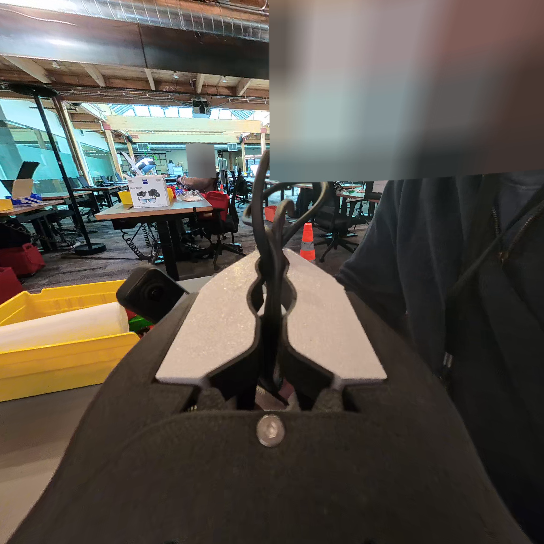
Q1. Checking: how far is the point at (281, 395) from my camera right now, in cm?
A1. 32.0 centimeters

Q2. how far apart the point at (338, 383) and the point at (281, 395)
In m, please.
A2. 0.295 meters

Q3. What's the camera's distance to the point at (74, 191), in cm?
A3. 401.2 centimeters

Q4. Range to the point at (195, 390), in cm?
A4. 6.1 centimeters

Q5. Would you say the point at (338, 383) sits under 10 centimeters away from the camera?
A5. yes

